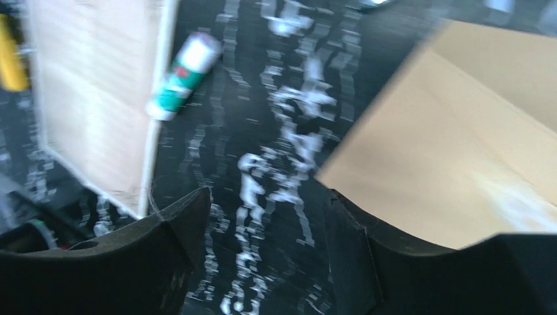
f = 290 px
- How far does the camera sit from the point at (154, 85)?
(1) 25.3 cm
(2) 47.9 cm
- 1
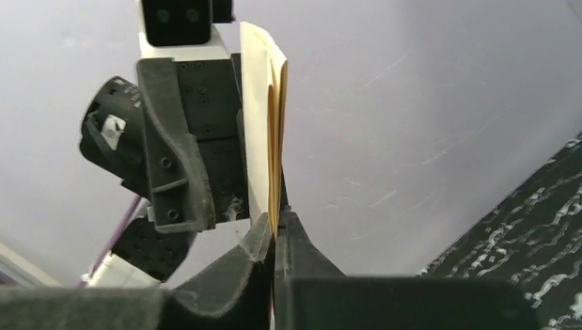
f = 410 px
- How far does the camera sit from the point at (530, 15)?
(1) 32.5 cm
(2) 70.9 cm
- 2
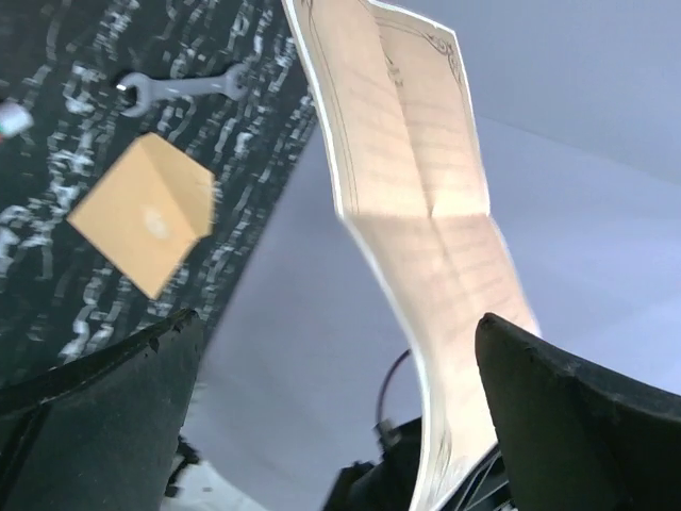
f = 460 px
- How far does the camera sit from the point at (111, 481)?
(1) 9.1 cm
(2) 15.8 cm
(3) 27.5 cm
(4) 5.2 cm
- 1
